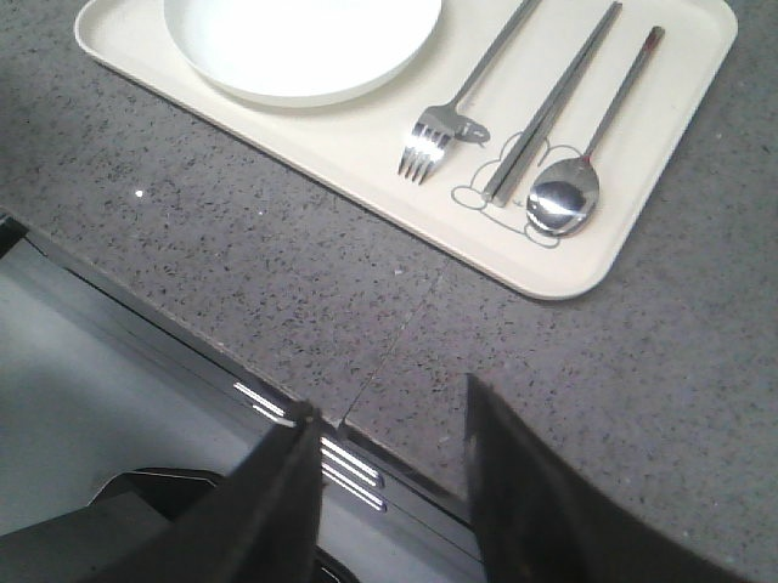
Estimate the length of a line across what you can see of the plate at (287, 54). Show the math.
True size ≈ 14.7 cm
Edge pixels: (182, 53), (415, 53)
Size in pixels = 415 − 182 = 233 px
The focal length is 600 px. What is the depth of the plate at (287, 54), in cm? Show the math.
Depth = focal length × true size ÷ size in pixels = 600 × 14.7 ÷ 233 = 37.9 cm
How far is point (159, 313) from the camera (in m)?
0.323
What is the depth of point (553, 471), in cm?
8.4
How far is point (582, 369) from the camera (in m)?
0.303
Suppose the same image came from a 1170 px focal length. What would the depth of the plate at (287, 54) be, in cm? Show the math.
Depth = focal length × true size ÷ size in pixels = 1170 × 14.7 ÷ 233 = 73.8 cm
